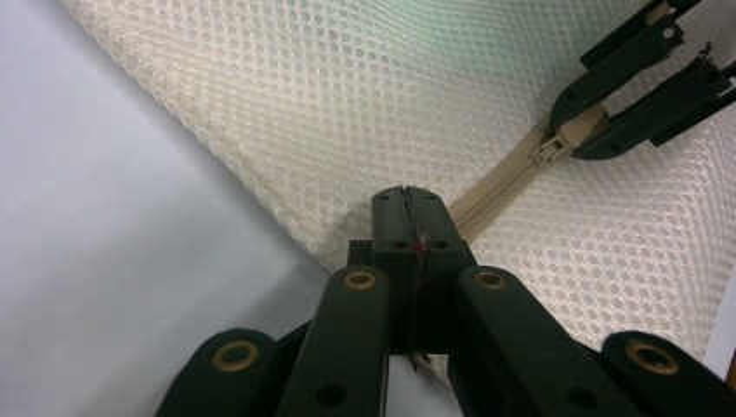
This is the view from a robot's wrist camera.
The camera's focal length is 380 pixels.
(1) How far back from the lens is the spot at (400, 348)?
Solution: About 7.9 centimetres.
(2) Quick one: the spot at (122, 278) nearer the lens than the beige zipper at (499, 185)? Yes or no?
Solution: Yes
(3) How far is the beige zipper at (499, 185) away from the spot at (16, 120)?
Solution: Looks like 14.9 centimetres.
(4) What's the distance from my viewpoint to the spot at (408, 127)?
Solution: The depth is 12.9 centimetres.
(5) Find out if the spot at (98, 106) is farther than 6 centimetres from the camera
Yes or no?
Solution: Yes
